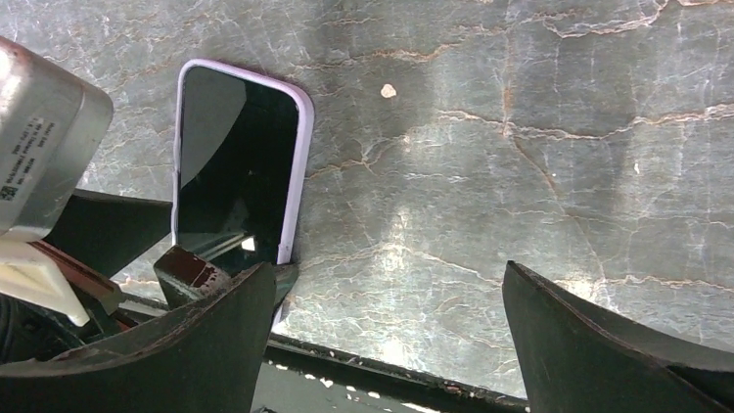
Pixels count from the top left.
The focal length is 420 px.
Do you need to move left to be aligned with the phone @ 244,113? (yes/no)

yes

From the tips of the fingers, how far forward along the approach axis is the phone @ 244,113? Measure in centimeters.

10.4

